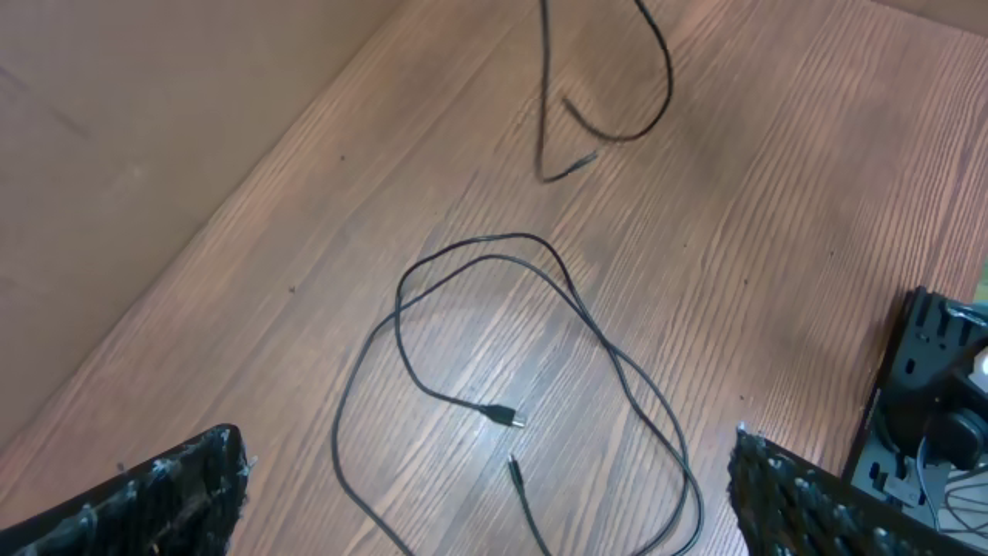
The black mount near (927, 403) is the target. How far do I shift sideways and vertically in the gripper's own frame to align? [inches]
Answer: Go 13 in to the right and 7 in down.
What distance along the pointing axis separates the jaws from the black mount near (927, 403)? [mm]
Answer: 233 mm ahead.
